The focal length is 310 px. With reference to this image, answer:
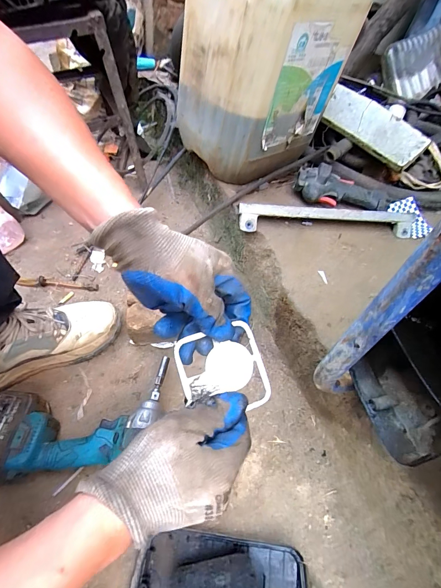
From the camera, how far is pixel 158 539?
0.401 meters

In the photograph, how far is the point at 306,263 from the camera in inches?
20.71

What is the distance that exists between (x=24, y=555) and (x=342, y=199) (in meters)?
0.647

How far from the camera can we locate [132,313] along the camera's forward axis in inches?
20.80

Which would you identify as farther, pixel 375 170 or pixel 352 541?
pixel 375 170

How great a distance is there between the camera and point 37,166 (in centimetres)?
24.5

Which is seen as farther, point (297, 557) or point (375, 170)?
point (375, 170)

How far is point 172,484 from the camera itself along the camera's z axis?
0.681ft

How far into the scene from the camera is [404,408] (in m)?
0.318

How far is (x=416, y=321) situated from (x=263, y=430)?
294 millimetres

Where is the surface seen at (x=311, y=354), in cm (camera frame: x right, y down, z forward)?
(13.8, 9.1, 46.8)

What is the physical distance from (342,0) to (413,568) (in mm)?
703

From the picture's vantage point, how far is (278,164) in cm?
64.2

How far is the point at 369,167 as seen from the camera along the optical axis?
2.188ft

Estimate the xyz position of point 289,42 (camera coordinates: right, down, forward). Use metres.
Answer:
(0.093, -0.338, 0.416)

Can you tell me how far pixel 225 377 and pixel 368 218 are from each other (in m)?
0.448

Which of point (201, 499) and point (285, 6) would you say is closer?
point (201, 499)

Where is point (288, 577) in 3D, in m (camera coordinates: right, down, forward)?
(0.081, 0.338, 0.368)

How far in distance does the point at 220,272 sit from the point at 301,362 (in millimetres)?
298

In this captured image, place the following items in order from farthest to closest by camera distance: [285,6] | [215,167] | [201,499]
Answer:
[215,167] → [285,6] → [201,499]

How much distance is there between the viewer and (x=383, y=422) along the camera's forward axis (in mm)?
319

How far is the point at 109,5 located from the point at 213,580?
965mm

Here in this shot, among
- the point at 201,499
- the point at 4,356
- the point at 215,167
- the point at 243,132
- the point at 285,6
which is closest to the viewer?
the point at 201,499
